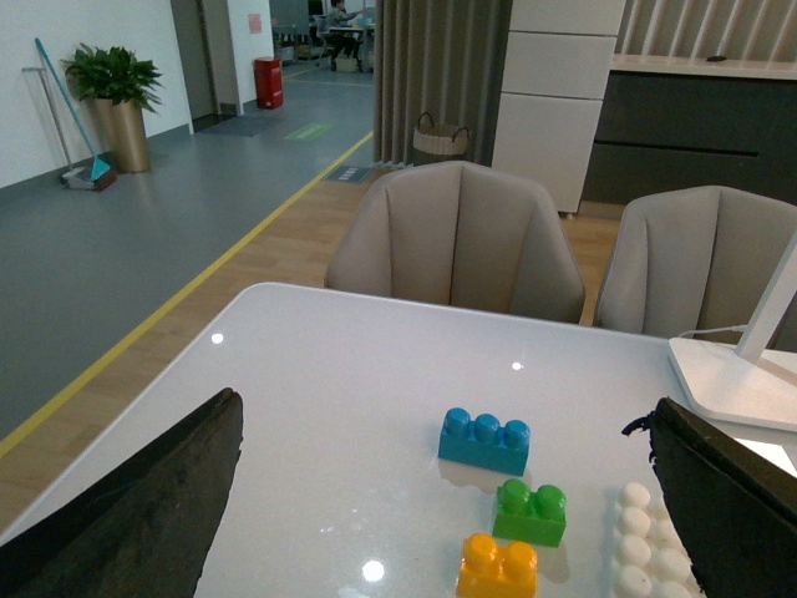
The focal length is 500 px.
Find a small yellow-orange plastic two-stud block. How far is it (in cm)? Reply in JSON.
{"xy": [498, 567], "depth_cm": 39.2}
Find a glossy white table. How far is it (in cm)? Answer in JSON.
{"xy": [313, 412], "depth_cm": 61.6}
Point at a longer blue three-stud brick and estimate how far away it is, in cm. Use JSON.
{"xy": [485, 439], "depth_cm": 51.6}
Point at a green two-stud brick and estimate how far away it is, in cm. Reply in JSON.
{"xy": [532, 511], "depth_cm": 44.7}
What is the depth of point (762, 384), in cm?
67.6
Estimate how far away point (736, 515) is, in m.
0.08
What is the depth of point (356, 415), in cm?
61.5
